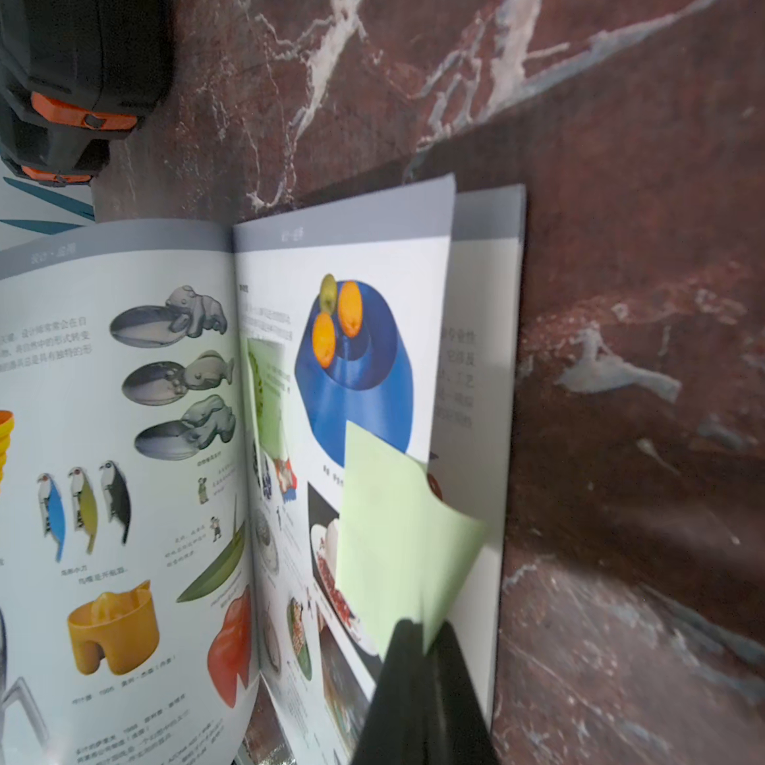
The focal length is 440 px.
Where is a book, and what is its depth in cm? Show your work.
Position in the image: (130, 385)
Edges: (168, 219), (239, 741)
Size in pixels = sqrt((239 - 168)**2 + (741 - 219)**2) = 527 px
Real size ~ 24.5 cm
Depth = focal length * real size / size in pixels = 440 * 24.5 / 527 = 20.5 cm
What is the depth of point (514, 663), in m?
0.13
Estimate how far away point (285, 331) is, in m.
0.18
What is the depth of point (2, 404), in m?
0.18
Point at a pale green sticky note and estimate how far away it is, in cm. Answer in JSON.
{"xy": [412, 545], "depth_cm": 10.3}
